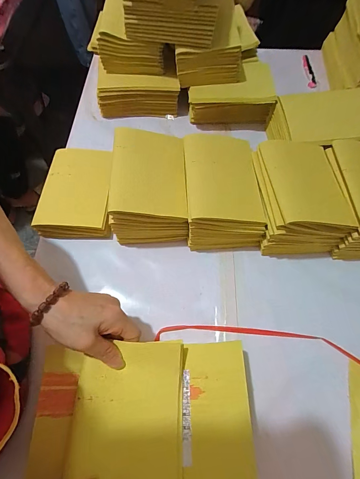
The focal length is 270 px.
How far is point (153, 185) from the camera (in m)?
0.390
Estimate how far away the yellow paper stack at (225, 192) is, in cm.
44.7
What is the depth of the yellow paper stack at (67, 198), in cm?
46.5
